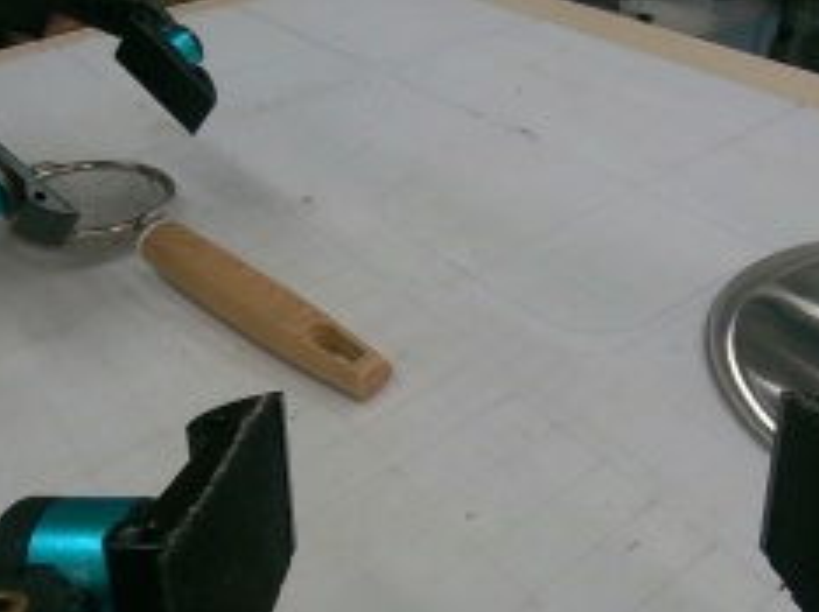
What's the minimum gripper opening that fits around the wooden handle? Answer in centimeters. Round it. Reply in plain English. The real width of the wooden handle is roughly 2 centimetres.
